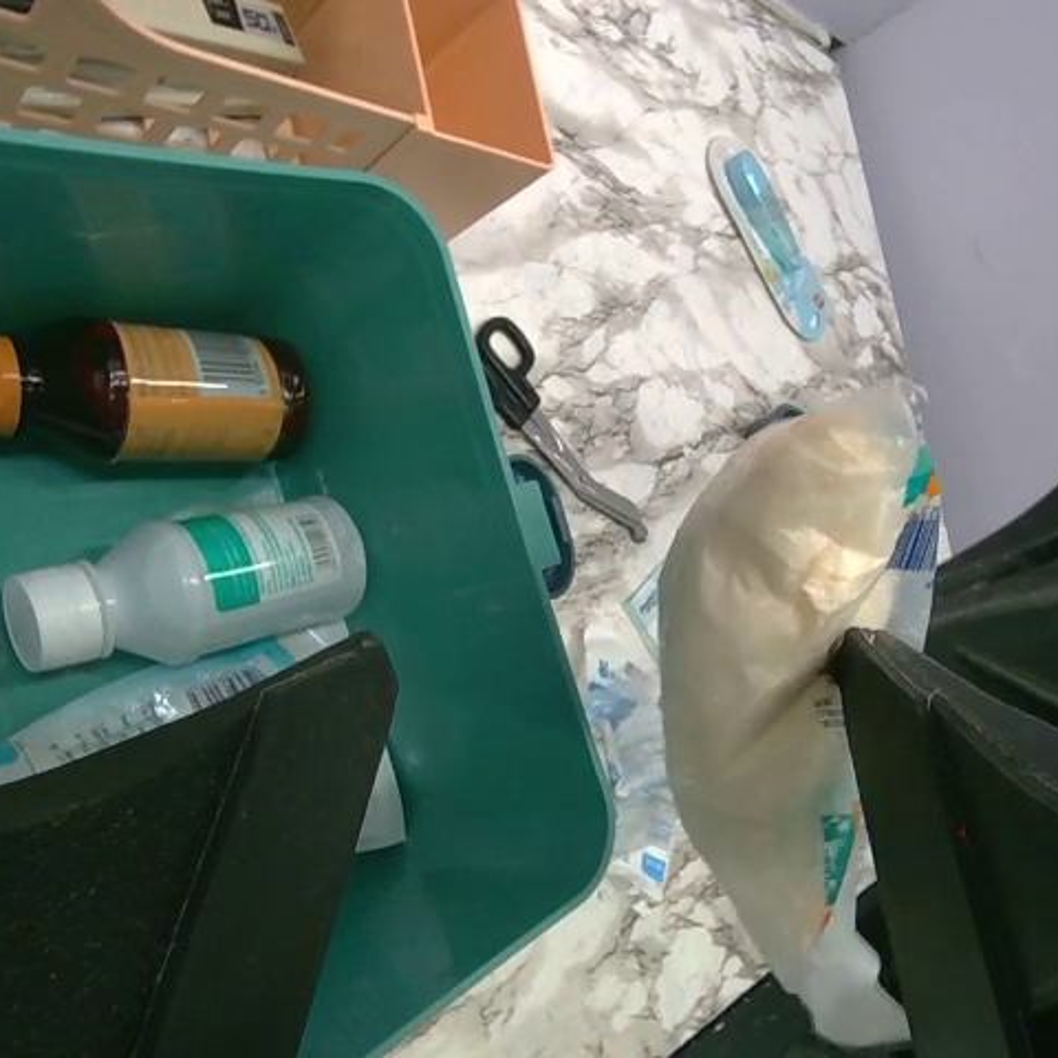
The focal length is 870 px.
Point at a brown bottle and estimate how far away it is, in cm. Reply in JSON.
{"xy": [164, 393], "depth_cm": 26.2}
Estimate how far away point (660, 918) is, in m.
0.440
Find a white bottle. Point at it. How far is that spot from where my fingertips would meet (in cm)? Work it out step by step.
Where the fingertips would meet: at (614, 648), depth ≈ 14.9 cm
White bottle: at (186, 585), depth ≈ 25.6 cm
Ahead = object depth - fingertip depth = 25.6 - 14.9 = 10.7 cm
Right of the fingertips ≈ -13.3 cm
Down from the fingertips ≈ -0.5 cm
Distance = √(ahead² + right² + down²) = √(10.7² + (-13.3)² + (-0.5)²) = 17.1 cm
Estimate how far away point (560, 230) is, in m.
0.486
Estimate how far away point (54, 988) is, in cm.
6.5
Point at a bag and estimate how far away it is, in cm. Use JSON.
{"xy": [792, 662], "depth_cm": 13.6}
